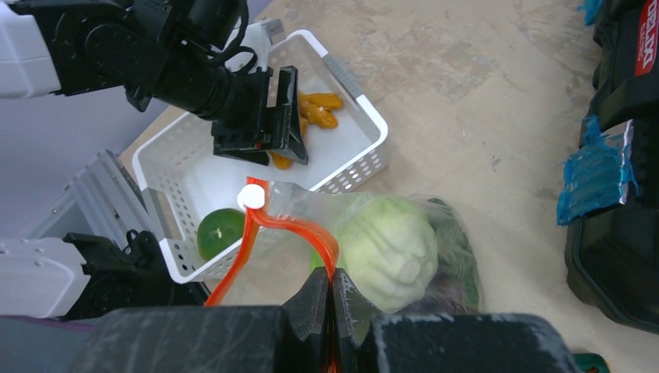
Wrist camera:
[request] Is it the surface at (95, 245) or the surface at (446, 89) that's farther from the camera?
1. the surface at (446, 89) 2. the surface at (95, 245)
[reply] 1
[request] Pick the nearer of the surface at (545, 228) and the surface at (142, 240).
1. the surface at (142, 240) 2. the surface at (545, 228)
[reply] 2
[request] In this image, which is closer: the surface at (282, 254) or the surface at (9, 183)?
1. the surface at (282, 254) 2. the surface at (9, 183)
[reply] 1
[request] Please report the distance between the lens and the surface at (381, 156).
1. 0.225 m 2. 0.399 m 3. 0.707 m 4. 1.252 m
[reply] 2
